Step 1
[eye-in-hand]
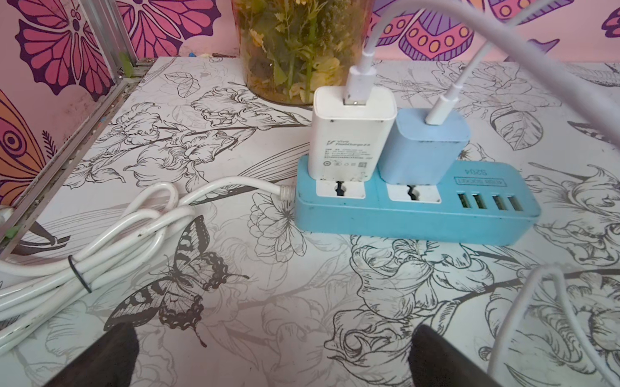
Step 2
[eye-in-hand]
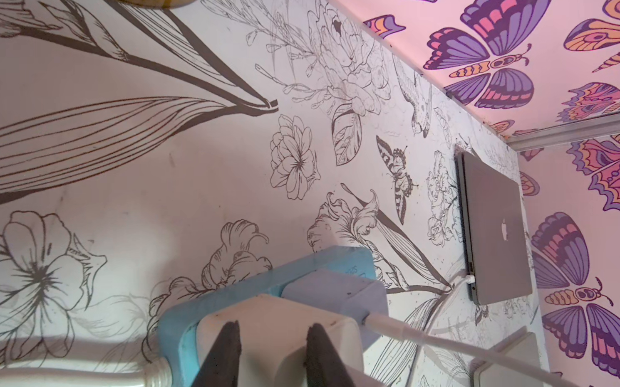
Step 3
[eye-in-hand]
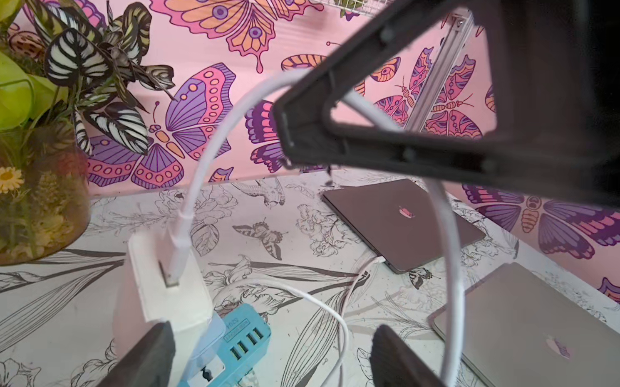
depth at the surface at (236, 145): 22.3 inches
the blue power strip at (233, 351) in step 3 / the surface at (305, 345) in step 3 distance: 3.7 inches
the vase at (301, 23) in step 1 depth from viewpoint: 9.8 inches
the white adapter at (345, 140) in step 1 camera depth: 6.9 inches
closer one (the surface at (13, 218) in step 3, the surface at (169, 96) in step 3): the surface at (13, 218) in step 3
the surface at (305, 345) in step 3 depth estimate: 13.5 inches
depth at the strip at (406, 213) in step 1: 7.9 inches
